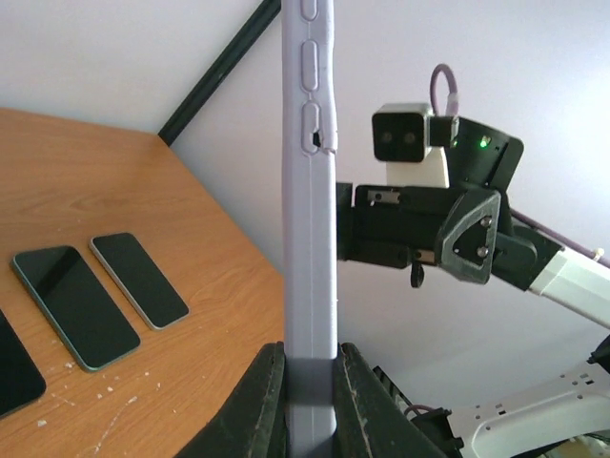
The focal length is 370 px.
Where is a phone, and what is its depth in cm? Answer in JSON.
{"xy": [67, 290], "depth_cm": 38.9}
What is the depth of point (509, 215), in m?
0.351
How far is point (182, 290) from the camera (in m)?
0.535
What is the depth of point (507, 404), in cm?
46.5
